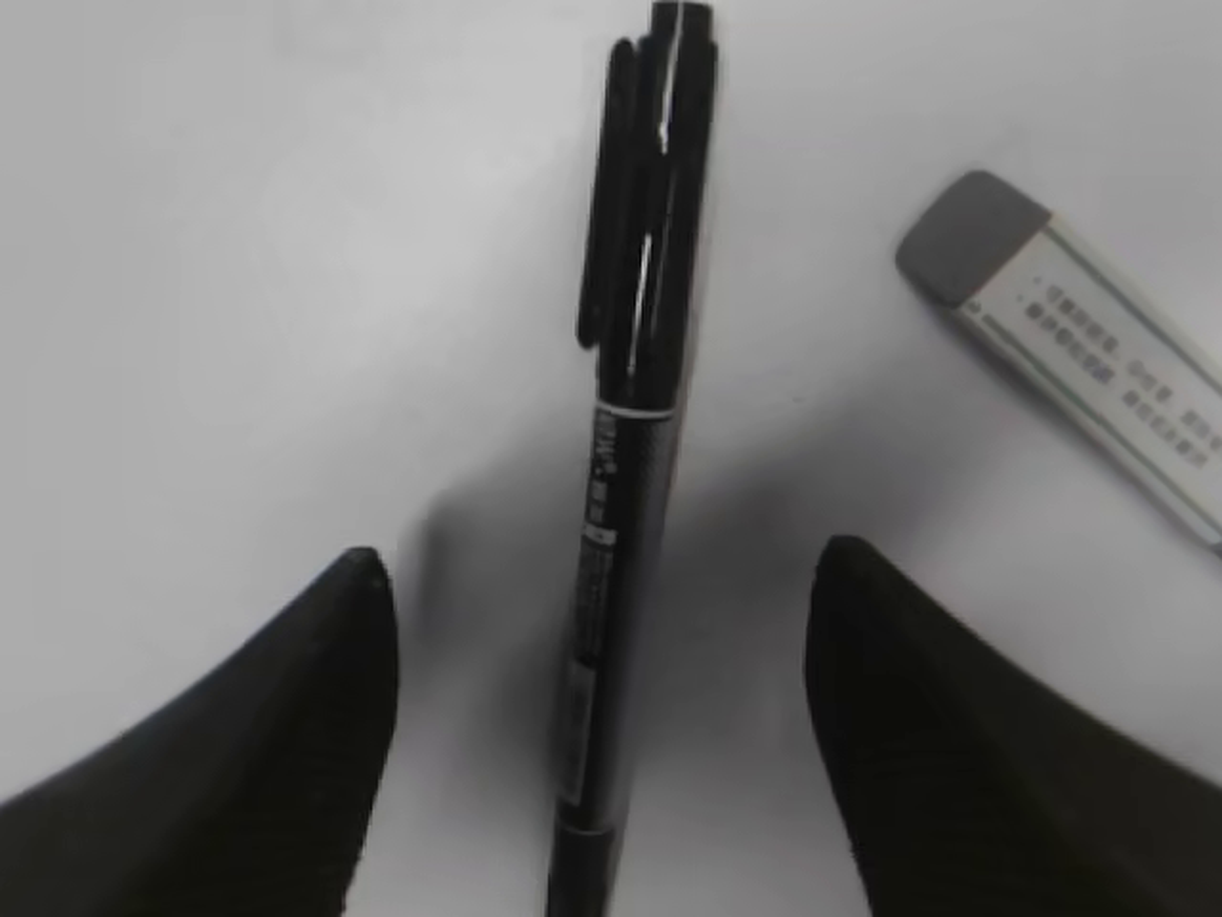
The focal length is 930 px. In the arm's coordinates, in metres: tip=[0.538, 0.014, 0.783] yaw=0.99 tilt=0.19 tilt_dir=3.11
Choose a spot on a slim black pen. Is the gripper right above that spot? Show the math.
Slim black pen: at (629, 440)
Spot straight below the gripper: (605, 620)
Gap right in the picture ≈ 0.003 m
Gap up in the picture ≈ 0.025 m
Picture right, in the arm's axes = (cos(yaw), sin(yaw)) = (cos(0.99), sin(0.99)) = (0.549, 0.836)
Picture up, in the arm's axes = (-sin(yaw), cos(yaw)) = (-0.836, 0.549)
Move = gap right * picture right + gap up * picture up = 0.003 * (0.549, 0.836) + 0.025 * (-0.836, 0.549) = (-0.019, 0.016) m
New position = tip + move = (0.538, 0.014) + (-0.019, 0.016) = (0.519, 0.030) m
Length of the move = sqrt((-0.019)^2 + 0.016^2) = 0.025 m
Lined up (within 0.02 m)? 0.025 >= 0.02, so no
